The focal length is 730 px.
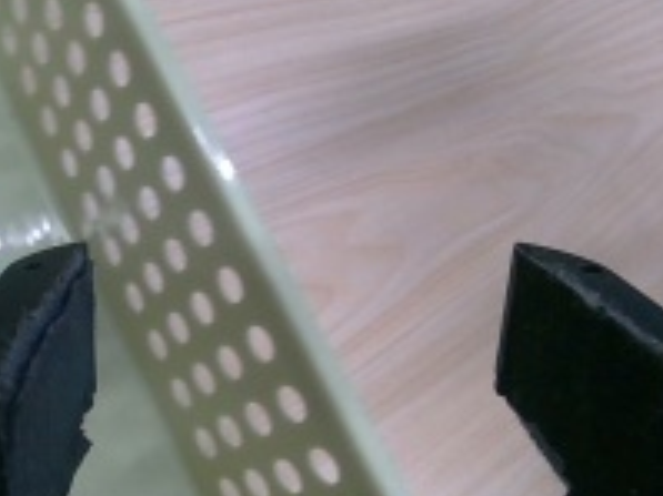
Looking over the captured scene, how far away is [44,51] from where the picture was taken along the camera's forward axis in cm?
19.9

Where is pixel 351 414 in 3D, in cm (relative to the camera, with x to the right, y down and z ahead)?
(0.4, 3.5, 15.4)

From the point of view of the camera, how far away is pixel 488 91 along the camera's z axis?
14.18 inches

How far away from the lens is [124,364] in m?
0.214

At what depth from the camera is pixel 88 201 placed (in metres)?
0.207

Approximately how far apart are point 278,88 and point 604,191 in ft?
0.587

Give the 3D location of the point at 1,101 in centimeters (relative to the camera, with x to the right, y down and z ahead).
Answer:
(-10.8, -4.8, 22.6)

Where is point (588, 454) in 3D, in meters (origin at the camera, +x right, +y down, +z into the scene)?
(0.028, 0.023, 0.085)

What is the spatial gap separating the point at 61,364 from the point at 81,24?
0.127 metres

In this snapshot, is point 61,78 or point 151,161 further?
point 61,78

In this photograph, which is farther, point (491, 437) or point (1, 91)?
point (491, 437)

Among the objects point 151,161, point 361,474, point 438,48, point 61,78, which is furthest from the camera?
point 438,48

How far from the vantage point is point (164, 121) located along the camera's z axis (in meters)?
0.167

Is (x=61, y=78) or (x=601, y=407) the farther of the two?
(x=61, y=78)

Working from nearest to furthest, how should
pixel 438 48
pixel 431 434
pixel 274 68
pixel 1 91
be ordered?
pixel 1 91 < pixel 431 434 < pixel 274 68 < pixel 438 48

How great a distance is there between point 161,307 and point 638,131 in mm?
313

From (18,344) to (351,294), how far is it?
204 millimetres

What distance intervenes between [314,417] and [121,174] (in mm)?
83

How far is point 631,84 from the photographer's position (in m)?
0.427

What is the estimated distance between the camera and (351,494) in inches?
6.19

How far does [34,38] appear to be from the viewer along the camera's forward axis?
201 millimetres

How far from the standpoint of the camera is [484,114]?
0.352 meters

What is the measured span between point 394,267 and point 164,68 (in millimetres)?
147
